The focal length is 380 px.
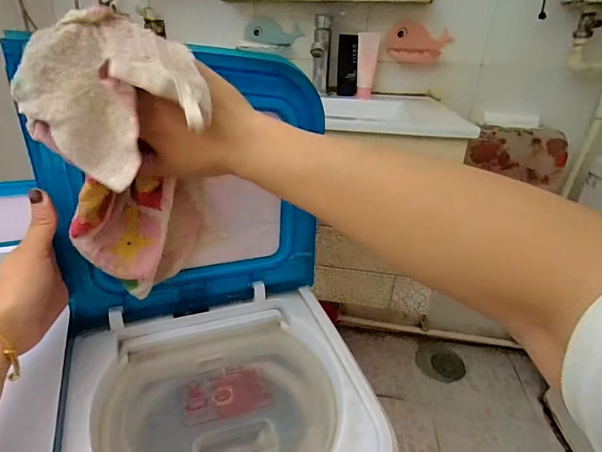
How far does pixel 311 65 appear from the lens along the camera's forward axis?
1.02 m

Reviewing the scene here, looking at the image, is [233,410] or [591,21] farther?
[591,21]

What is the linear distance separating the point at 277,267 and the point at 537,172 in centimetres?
79.1

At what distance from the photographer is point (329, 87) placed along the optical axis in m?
1.00

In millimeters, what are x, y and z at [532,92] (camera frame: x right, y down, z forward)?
(568, -329, 965)

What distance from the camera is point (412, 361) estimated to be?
127.9 centimetres

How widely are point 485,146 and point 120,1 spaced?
101.5 cm

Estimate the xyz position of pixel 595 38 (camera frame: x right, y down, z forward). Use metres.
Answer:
(0.631, -0.403, 0.848)

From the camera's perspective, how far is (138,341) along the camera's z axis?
0.41 m

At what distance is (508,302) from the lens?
0.20 metres

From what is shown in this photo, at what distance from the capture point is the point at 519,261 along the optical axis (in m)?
0.20

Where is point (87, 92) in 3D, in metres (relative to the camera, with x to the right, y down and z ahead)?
(-0.156, -0.097, 0.271)

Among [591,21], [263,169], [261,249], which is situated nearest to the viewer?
[263,169]

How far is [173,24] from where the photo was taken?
1.00 meters

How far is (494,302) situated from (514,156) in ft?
2.86

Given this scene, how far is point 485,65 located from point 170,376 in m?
0.99

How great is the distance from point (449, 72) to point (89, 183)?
38.22 inches

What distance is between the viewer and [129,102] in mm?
268

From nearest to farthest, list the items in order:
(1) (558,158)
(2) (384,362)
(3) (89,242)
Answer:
1. (3) (89,242)
2. (1) (558,158)
3. (2) (384,362)

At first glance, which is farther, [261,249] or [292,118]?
[261,249]

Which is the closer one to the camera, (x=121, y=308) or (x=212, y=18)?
(x=121, y=308)

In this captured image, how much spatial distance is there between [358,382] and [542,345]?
217 mm

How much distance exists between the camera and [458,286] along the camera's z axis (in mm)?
226
